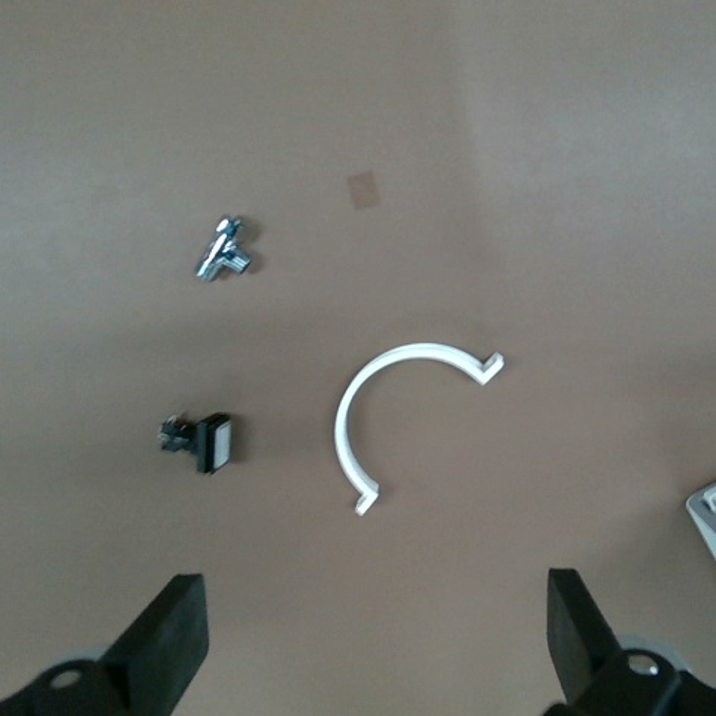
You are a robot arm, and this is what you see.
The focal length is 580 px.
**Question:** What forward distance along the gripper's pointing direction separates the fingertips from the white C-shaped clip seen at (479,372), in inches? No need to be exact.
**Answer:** 14 in

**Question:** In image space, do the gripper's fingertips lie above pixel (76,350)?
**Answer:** No

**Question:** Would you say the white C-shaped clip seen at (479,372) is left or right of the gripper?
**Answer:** Right

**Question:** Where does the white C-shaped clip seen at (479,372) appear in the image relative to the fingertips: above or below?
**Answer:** Above

